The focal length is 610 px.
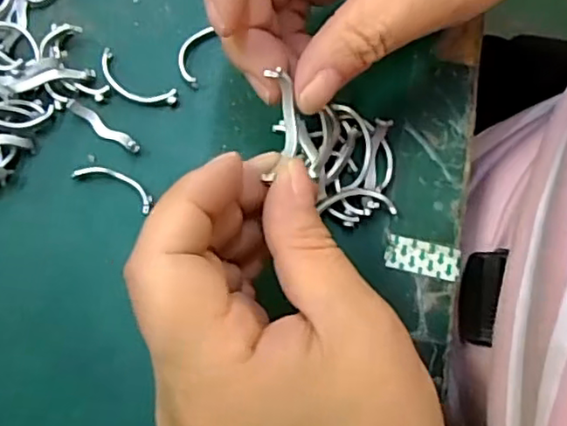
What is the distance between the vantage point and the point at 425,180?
0.244 metres

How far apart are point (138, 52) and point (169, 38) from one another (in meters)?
0.014

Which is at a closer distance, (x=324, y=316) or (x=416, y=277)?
(x=324, y=316)

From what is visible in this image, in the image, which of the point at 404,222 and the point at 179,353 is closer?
the point at 179,353

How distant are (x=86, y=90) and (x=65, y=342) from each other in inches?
3.85

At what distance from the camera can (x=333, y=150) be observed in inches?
9.32

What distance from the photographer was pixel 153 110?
0.244 metres

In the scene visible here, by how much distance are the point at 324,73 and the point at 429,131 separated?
0.249ft

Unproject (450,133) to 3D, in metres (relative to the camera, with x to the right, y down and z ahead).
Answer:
(0.067, -0.032, 0.249)

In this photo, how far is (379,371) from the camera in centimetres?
16.0

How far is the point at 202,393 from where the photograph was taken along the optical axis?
0.466 feet

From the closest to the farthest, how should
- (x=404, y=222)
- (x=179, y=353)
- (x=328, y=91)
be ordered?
(x=179, y=353), (x=328, y=91), (x=404, y=222)

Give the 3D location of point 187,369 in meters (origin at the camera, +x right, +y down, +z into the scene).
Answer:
(-0.022, 0.036, 0.143)

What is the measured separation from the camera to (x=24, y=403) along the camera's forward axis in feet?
0.715

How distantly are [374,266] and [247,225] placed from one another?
2.60 inches

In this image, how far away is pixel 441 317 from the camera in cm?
23.6

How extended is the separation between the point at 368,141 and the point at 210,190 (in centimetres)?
9.3

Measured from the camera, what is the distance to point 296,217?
179 mm

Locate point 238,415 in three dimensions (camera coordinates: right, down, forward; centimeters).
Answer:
(-1.0, 4.7, 14.3)

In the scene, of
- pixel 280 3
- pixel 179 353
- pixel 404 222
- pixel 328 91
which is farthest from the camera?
pixel 404 222

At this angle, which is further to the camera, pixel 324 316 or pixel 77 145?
pixel 77 145

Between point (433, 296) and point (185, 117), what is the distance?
0.119m

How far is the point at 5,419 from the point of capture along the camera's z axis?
217mm
